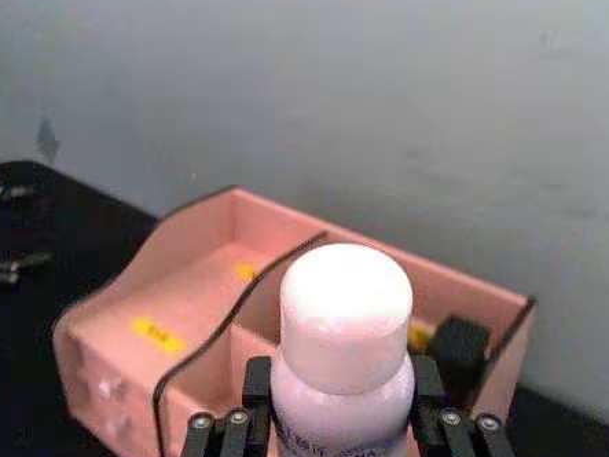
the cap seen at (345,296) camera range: 130 millimeters
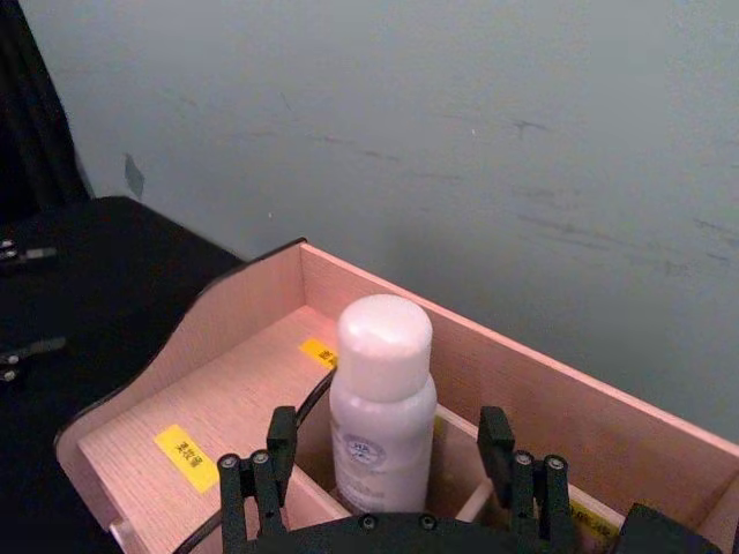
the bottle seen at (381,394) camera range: 164 millimeters
